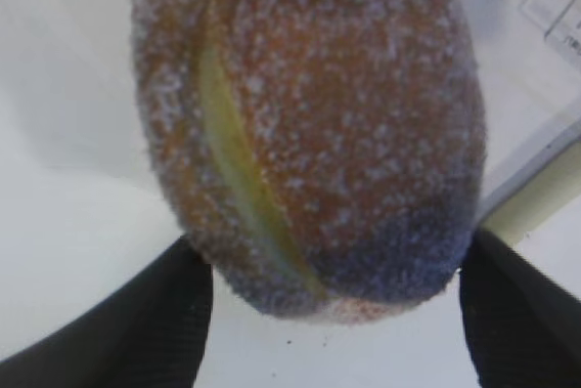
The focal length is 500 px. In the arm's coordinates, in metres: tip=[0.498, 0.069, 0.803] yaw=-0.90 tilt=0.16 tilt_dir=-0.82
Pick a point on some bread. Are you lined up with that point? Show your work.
Bread: pixel (307, 97)
Going straight down, the gripper lands at: (338, 265)
Error right in the image: about -0.010 m
Error up in the image: about 0.049 m
Image right, in the arm's axes = (cos(yaw), sin(yaw)) = (cos(-0.90), sin(-0.90)) = (0.622, -0.783)
Image up, in the arm's axes = (-sin(yaw), cos(yaw)) = (0.783, 0.622)
Move = error right * image right + error up * image up = -0.010 * (0.622, -0.783) + 0.049 * (0.783, 0.622) = (0.032, 0.038) m
Target = tip + move = (0.498, 0.069) + (0.032, 0.038) = (0.530, 0.107) m
Distance to move = sqrt(0.032^2 + 0.038^2) = 0.050 m
Lined up (within 0.02 m)? 0.050 >= 0.02, so no
